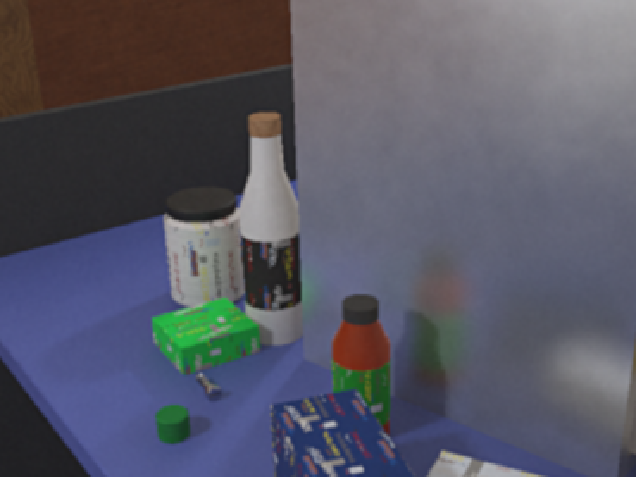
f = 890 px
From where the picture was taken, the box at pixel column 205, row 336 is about 34in away.
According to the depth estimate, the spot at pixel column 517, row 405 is 28in from the camera.
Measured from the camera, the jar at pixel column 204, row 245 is 37in away.
